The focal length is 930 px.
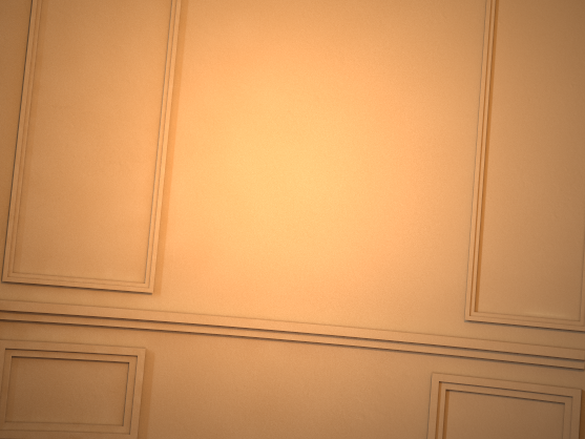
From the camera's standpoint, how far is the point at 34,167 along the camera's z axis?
14.2 feet

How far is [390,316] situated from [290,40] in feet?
4.79

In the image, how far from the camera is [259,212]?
4.60 meters

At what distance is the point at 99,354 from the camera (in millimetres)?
4392

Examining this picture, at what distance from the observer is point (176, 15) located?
4.55 m

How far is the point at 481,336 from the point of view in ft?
14.7

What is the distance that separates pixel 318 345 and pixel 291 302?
244mm

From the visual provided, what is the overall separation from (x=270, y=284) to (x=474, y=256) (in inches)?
39.2

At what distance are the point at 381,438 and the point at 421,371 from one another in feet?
1.24

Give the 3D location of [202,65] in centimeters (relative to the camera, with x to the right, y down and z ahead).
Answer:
(-45, -76, 459)

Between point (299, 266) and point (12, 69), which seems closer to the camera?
point (12, 69)

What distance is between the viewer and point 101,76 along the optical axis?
14.6 ft

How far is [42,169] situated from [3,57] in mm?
547

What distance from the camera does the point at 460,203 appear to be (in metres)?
4.56

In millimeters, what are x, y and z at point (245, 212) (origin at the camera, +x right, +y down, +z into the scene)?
(-234, -34, 4592)

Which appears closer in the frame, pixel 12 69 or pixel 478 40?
pixel 12 69

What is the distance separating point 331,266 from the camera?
460cm

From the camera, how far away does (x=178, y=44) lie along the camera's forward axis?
457cm

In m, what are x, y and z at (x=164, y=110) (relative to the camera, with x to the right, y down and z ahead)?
(-0.63, -0.53, 4.52)

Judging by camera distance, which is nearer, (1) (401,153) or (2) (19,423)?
(2) (19,423)

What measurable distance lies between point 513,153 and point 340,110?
2.84 ft
